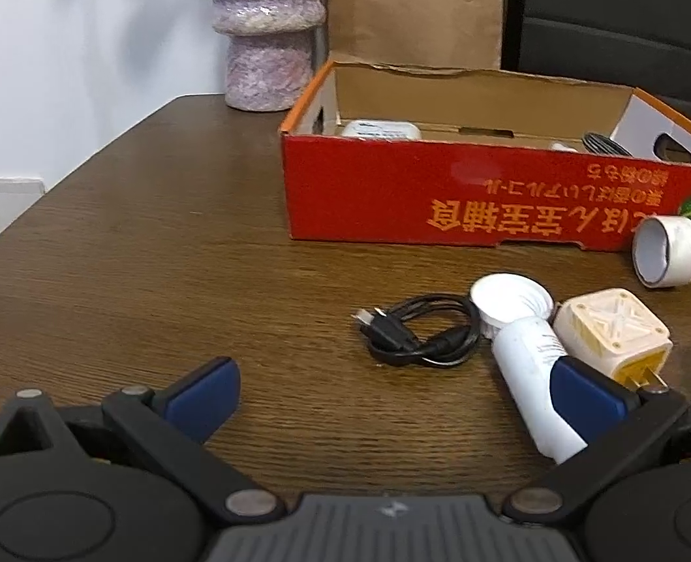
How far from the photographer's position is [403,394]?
21.0 centimetres

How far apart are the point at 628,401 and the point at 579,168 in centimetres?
20.5

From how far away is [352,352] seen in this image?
0.232 m

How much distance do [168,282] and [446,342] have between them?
164mm

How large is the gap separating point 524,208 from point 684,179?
0.113 meters

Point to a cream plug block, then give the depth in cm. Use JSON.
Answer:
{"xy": [613, 331], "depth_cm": 18.8}

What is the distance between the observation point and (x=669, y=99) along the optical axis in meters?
0.444

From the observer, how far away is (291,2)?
46.1cm

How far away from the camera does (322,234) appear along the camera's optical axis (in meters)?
0.306

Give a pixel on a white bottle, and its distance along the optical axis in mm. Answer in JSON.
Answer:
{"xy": [533, 380], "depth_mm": 180}

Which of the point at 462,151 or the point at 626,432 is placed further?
the point at 462,151

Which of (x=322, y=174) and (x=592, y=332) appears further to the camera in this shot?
(x=322, y=174)

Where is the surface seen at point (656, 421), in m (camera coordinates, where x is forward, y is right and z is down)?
(0.076, 0.058, 0.028)

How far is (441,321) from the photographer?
24.8 centimetres

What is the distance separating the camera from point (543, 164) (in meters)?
0.260

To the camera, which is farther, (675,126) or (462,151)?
(675,126)

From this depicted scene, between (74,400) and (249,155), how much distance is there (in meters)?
0.289

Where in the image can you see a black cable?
(419, 331)

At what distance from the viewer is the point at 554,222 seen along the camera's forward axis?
285 mm

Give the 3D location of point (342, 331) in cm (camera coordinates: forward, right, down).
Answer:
(24.3, -0.2, 2.5)
